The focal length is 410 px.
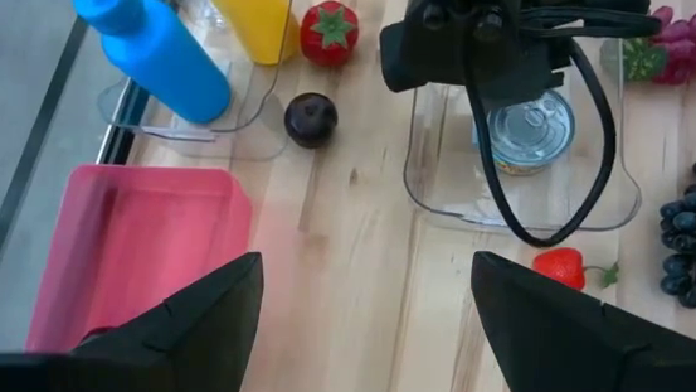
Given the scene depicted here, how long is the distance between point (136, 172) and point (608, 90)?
49.5 centimetres

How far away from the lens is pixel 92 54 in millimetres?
1622

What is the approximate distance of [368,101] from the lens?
45.9 centimetres

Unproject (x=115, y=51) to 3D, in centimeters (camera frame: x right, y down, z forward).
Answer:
(-20.2, -12.5, 34.2)

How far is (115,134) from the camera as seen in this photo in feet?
1.558

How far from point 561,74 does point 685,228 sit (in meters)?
0.188

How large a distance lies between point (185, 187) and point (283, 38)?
19.6cm

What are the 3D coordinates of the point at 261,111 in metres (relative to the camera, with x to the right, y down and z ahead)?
(-0.102, -0.098, 0.471)

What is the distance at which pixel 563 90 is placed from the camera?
0.429 metres

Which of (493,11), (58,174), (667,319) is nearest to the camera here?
(493,11)

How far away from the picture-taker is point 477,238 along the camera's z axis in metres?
0.405

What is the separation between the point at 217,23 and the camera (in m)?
0.512

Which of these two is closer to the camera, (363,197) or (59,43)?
(363,197)

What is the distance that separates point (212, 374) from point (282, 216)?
14.54 inches

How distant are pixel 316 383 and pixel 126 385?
14.97 inches

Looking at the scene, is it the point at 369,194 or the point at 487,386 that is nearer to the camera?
the point at 487,386

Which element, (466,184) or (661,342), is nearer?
(661,342)

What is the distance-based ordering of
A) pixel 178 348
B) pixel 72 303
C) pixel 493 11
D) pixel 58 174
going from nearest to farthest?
1. pixel 178 348
2. pixel 493 11
3. pixel 72 303
4. pixel 58 174

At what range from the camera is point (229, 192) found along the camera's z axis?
0.443 meters

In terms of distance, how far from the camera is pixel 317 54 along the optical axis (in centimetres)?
43.6

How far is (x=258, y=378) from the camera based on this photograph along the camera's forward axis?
0.400m

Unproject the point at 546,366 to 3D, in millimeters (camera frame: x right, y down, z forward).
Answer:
(37, 32, 78)

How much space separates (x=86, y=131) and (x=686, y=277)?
70.33 inches
